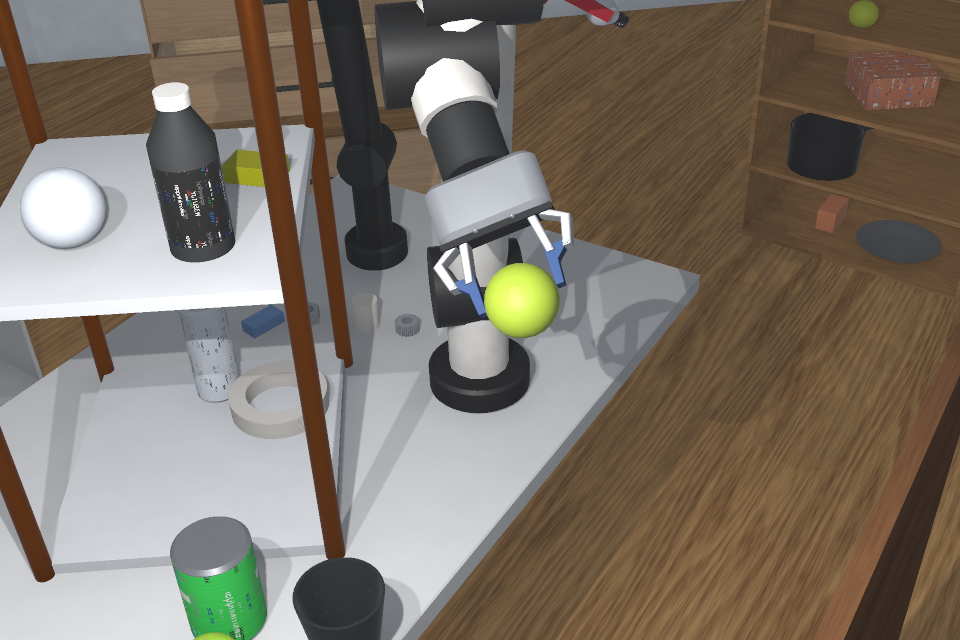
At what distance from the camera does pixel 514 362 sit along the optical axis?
4.413 feet

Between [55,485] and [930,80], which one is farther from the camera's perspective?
[930,80]

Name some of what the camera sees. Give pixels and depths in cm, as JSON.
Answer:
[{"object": "ball", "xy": [62, 207], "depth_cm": 97.3}, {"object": "can", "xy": [219, 578], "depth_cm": 100.0}]

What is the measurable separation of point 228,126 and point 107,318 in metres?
0.525

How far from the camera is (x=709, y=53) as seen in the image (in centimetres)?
368.8

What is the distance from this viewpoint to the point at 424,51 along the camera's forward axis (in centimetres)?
96.2

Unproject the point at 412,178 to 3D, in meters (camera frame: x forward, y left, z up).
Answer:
(2.314, 0.141, 0.295)

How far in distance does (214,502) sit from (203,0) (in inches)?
52.70

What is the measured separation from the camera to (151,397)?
1345 mm

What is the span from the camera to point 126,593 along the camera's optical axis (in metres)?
1.119

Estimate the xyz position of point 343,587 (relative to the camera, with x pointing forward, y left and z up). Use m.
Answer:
(1.048, 0.129, -0.252)

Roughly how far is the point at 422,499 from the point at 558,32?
9.651ft

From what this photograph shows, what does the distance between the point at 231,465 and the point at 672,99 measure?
2483mm

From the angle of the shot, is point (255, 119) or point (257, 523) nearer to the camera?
point (255, 119)

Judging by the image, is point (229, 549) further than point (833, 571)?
No

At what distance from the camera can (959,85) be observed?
256.8 centimetres

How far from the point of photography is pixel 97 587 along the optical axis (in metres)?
1.126

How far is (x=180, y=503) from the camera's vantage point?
119.8cm
